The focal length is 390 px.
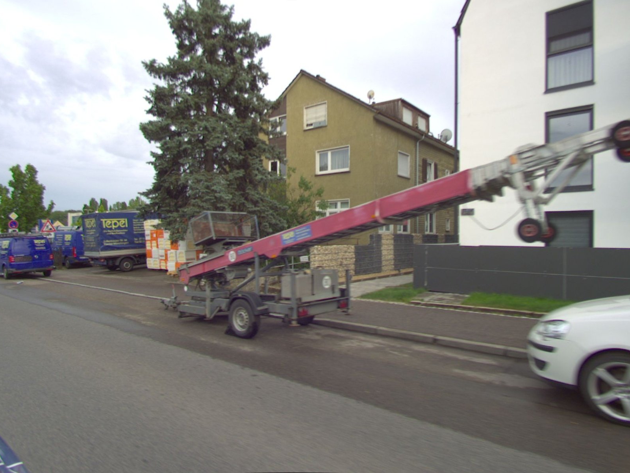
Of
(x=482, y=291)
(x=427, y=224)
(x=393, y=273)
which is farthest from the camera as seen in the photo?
(x=427, y=224)

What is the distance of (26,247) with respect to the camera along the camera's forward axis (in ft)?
57.7

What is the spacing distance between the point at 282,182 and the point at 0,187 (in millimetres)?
37265

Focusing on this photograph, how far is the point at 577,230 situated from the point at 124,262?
1906cm

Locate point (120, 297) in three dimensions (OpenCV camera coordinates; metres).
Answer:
(-6.20, 1.87, 12.21)

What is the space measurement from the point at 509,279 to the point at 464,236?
4.21 metres

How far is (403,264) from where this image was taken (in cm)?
1682

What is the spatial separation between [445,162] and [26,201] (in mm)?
41294

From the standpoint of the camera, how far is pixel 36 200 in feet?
124

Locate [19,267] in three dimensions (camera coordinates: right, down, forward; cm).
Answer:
(-1353, 140, 1729)

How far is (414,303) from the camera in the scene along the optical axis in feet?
28.8

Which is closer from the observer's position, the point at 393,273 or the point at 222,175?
the point at 222,175

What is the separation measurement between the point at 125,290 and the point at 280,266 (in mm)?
8952

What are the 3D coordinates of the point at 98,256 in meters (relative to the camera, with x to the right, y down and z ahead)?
(-10.66, 0.94, 18.83)

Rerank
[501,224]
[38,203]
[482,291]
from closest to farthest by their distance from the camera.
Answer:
[482,291] → [501,224] → [38,203]

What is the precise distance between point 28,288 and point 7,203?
29.0 m

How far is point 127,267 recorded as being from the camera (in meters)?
19.9

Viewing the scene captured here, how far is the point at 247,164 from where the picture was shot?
54.7 feet

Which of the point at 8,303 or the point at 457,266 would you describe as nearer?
the point at 457,266

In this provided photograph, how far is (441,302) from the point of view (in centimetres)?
866

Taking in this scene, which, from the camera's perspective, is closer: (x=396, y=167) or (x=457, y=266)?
(x=457, y=266)

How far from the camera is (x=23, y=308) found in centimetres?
956

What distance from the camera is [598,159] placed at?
35.7 feet
